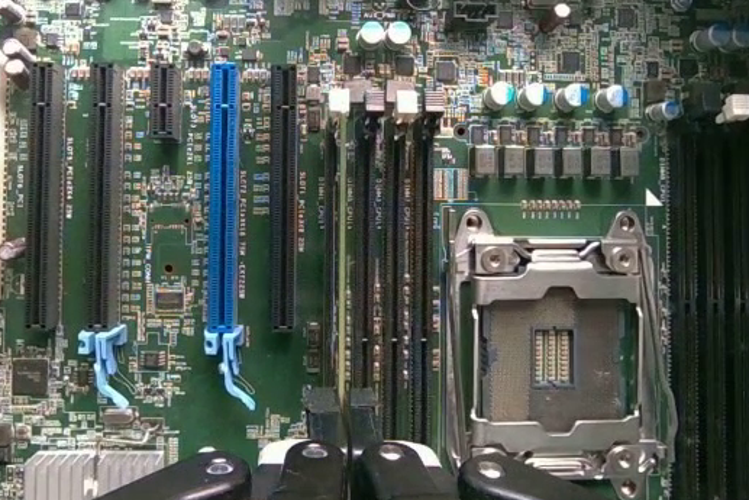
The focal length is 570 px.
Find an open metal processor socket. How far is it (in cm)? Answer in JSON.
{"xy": [554, 350], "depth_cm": 20.1}
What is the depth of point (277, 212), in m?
0.199
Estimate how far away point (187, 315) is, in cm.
20.0
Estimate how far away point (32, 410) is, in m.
0.197
